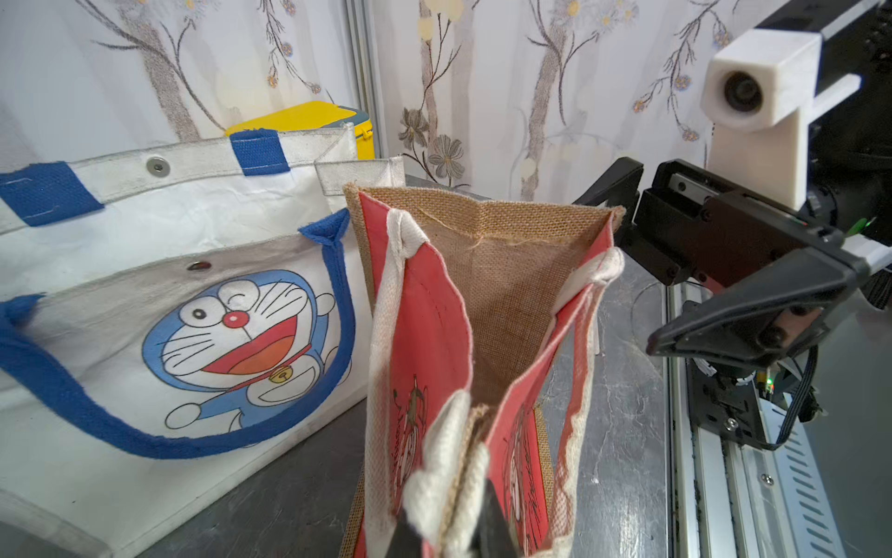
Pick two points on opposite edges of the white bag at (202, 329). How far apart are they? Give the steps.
Real span ≈ 28.9 cm
Endpoints: (202, 141), (202, 508)
Span in pixels = 508 − 141 = 367 px
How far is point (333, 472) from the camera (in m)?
0.29
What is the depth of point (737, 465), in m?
0.31
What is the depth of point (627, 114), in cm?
51.3
